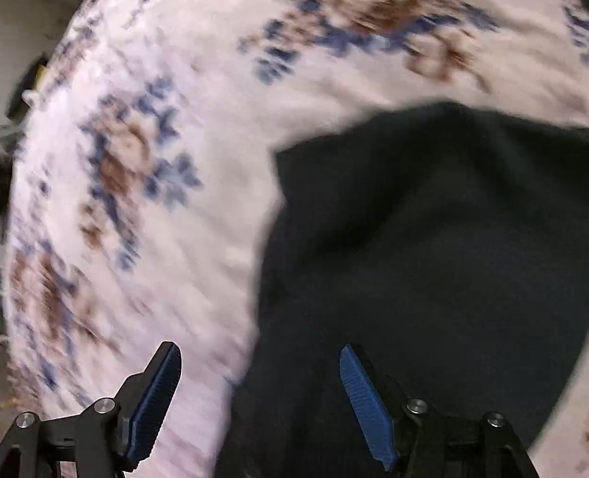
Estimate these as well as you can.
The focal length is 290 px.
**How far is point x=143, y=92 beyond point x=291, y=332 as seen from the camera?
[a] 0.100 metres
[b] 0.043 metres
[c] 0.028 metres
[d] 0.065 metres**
[a]

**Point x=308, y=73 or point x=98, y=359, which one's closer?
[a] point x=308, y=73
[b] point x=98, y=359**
[a]

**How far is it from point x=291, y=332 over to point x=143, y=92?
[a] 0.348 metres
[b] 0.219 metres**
[a]

